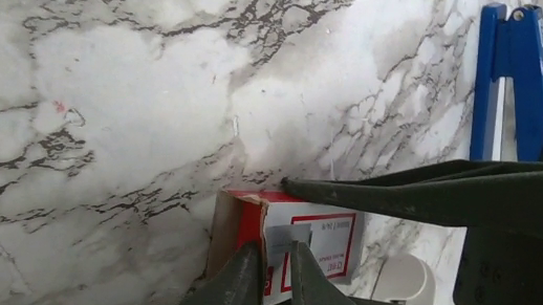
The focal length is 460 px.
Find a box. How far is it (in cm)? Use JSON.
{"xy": [269, 217], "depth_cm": 14.4}
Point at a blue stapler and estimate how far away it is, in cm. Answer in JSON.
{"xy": [511, 37], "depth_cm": 30.5}
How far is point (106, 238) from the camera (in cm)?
11.8
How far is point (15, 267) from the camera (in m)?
0.101
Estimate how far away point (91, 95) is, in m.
0.107
